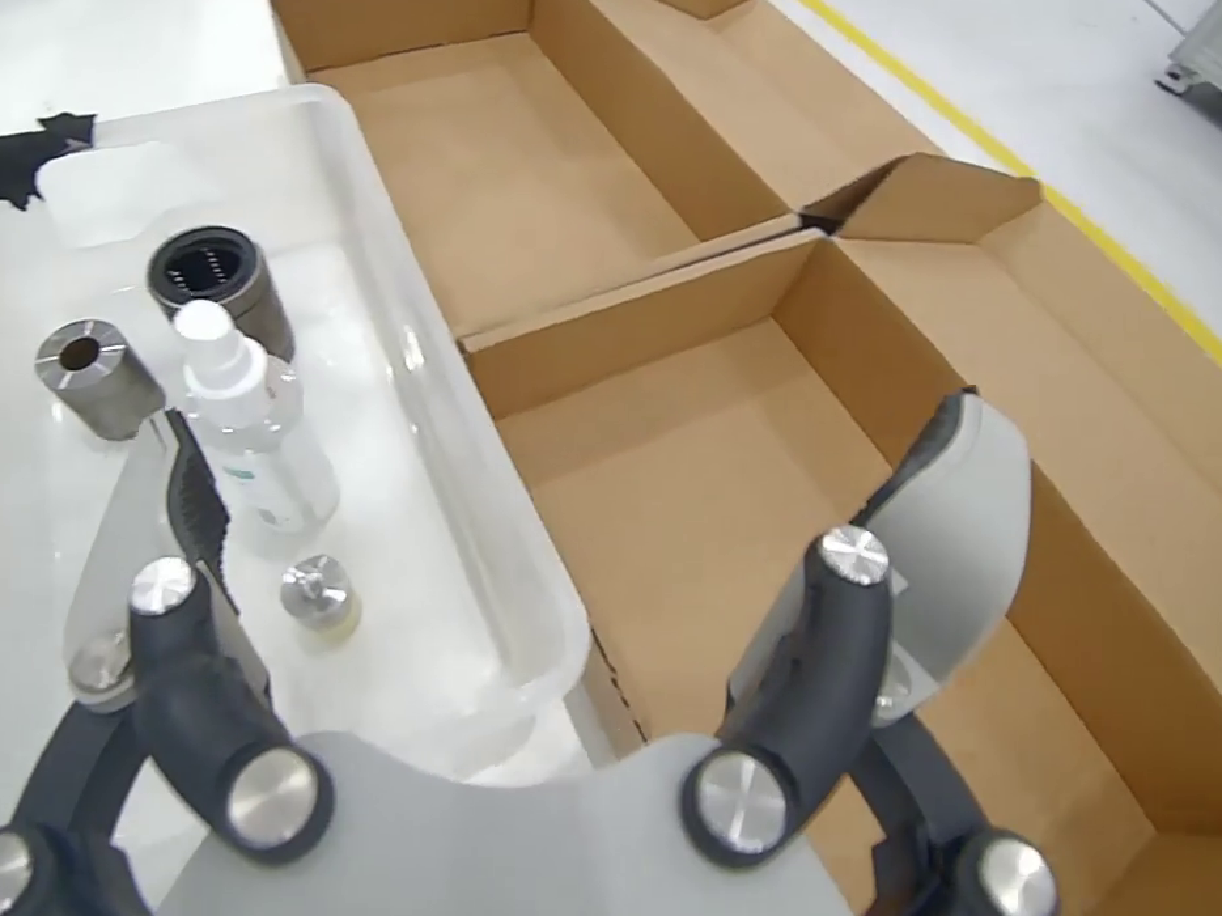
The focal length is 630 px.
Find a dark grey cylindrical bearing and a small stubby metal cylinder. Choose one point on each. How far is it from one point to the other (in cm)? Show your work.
Dark grey cylindrical bearing: pixel (206, 263), depth ≈ 30.0 cm
Small stubby metal cylinder: pixel (83, 364), depth ≈ 28.6 cm
Difference in the image plane ≈ 7.0 cm
Depth difference = 30.0 - 28.6 = 1.4 cm
Total distance = √(difference in the image plane² + depth difference²) = √(7.0² + 1.4²) = 7.1 cm
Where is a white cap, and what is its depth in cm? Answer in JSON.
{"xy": [223, 364], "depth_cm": 19.5}
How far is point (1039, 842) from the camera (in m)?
0.246
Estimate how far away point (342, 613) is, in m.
0.248
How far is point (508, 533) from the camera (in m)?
0.210
